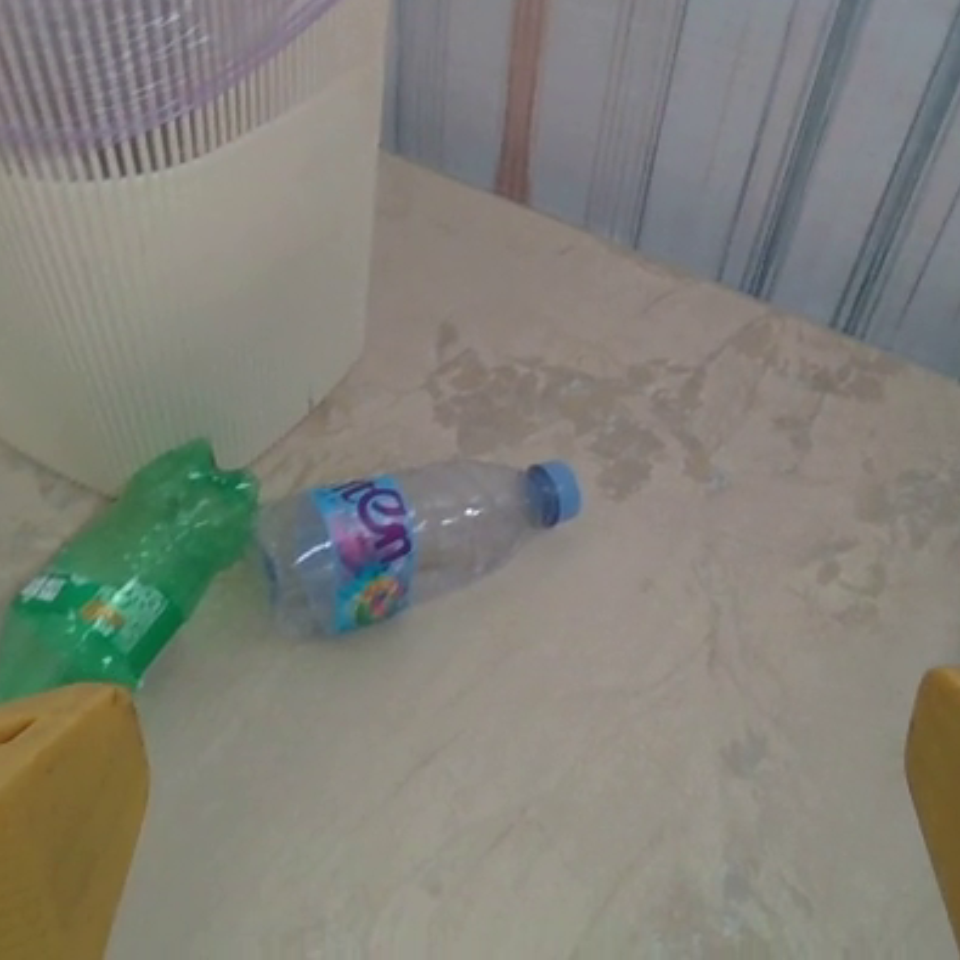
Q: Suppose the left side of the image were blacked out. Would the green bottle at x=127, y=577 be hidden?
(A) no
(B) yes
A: B
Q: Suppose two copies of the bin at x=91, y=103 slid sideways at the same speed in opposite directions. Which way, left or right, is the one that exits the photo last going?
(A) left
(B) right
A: B
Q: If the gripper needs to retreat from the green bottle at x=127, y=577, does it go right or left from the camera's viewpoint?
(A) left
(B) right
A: B
